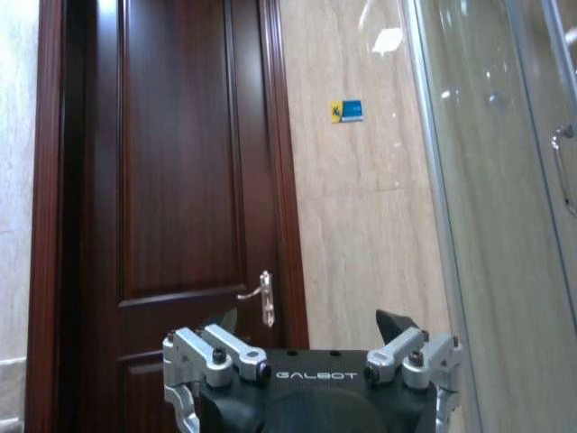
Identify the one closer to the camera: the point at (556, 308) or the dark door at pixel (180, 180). The point at (556, 308)
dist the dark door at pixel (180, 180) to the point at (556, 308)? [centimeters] 117.6 centimeters
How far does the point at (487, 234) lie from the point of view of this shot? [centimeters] 93.5 centimeters
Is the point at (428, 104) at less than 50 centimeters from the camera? No
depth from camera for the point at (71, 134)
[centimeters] 104.5 centimeters
